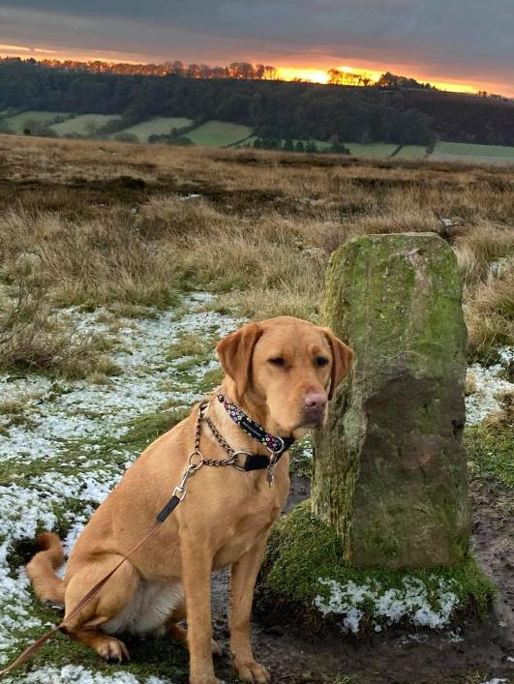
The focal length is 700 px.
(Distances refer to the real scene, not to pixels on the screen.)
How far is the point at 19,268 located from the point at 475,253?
7570 millimetres

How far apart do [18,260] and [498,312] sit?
7.71m

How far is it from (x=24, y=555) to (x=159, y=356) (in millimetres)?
4546

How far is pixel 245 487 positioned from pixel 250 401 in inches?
14.0

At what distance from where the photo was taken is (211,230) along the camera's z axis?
1477 centimetres

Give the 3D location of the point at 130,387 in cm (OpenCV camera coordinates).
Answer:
(-132, 47, 727)

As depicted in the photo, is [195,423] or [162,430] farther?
[162,430]

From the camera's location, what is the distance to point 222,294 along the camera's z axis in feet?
36.4

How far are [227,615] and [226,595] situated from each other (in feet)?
0.58

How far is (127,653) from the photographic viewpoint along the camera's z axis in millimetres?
3130

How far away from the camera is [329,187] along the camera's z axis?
2329 cm

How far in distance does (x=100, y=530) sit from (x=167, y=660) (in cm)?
68

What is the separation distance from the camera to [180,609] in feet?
10.9

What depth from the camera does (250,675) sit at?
319cm

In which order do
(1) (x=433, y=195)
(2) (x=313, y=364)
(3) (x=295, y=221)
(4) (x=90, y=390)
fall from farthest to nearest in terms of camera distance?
(1) (x=433, y=195) > (3) (x=295, y=221) > (4) (x=90, y=390) > (2) (x=313, y=364)

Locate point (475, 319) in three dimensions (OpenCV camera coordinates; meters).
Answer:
(2.67, -0.27, 8.44)

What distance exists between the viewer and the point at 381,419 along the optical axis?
396cm

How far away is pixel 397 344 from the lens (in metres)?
3.99

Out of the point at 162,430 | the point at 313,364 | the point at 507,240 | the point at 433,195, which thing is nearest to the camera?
the point at 313,364

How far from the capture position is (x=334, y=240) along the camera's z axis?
13.0 m

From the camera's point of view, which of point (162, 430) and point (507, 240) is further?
point (507, 240)

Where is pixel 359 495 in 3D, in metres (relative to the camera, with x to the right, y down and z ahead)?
(0.59, 0.89, 4.00)

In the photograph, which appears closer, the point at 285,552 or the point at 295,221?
the point at 285,552
